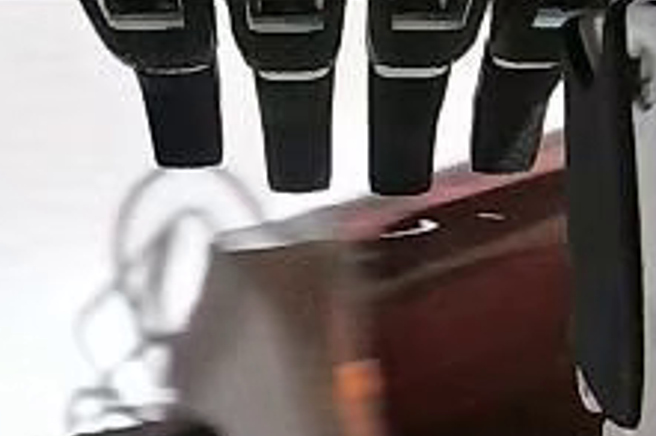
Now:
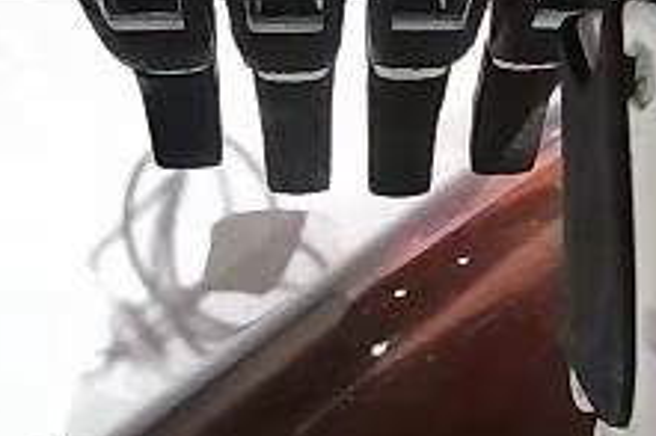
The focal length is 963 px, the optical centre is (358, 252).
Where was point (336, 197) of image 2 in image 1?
hidden
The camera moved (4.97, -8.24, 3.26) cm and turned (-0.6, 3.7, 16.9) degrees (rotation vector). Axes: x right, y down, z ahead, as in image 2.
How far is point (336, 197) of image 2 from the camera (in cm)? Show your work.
Same point in image 1: hidden, so can't triangulate
Depth ≈ 63.5 cm
